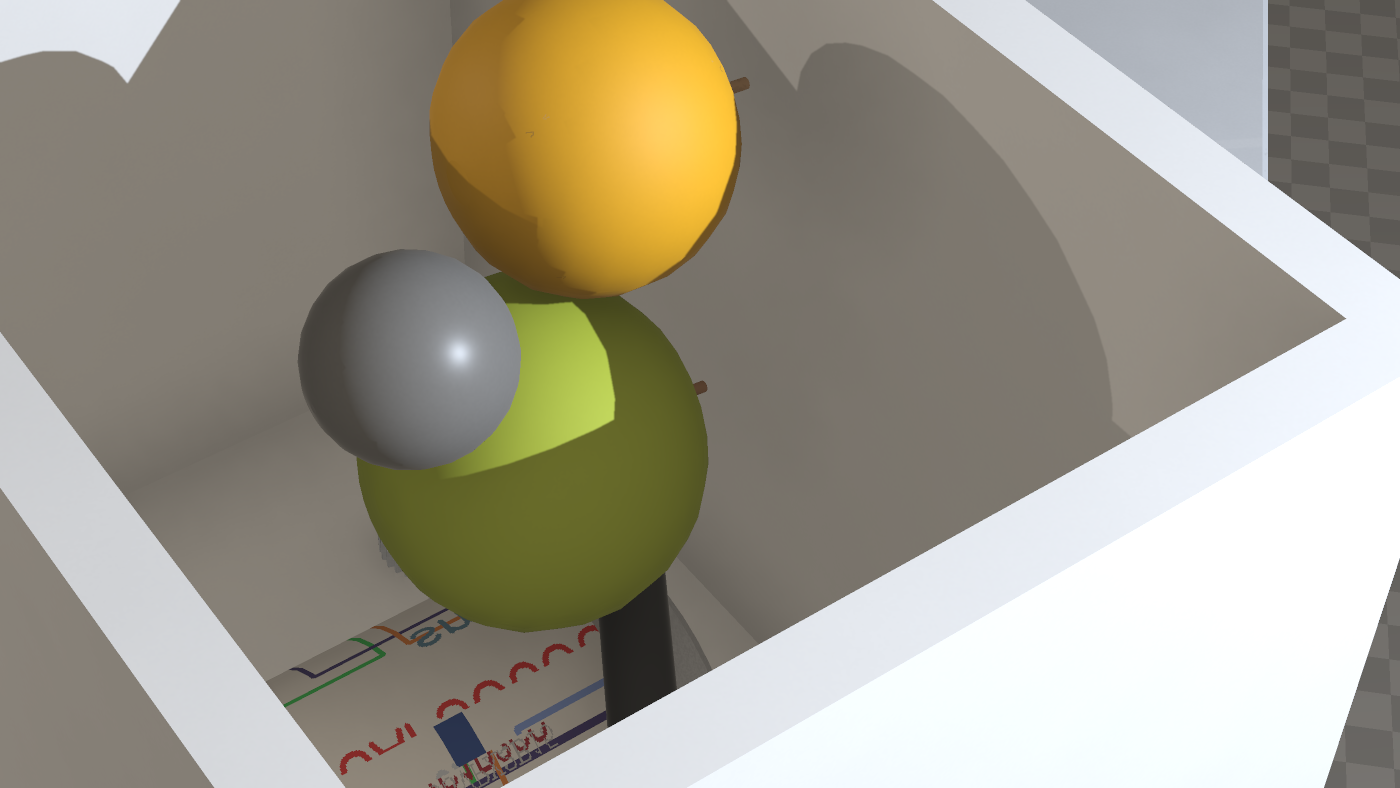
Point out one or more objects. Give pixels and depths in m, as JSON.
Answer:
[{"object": "ball", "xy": [409, 359], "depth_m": 0.433}]

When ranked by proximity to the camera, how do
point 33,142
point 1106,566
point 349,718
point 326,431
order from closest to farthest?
point 1106,566 → point 326,431 → point 349,718 → point 33,142

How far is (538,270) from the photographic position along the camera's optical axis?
1.520 ft

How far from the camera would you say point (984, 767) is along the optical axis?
0.376m

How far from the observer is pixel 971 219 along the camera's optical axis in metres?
0.466

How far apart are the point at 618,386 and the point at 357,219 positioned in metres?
0.190

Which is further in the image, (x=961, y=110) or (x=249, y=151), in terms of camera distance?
(x=249, y=151)

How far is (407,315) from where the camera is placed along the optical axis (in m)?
0.434

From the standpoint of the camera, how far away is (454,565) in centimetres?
47.8

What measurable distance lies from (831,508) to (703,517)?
65mm

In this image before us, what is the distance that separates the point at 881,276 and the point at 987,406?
3.5 centimetres

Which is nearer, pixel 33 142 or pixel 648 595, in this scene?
pixel 648 595

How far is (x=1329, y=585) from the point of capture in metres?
0.414

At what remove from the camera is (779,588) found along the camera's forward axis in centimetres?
59.9

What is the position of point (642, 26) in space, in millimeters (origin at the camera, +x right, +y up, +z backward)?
(-10, 67, -455)

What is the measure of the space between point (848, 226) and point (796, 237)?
2.2 centimetres

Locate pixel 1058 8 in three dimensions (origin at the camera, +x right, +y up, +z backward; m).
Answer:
(0.117, 0.126, -0.818)

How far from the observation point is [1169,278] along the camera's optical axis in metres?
0.424
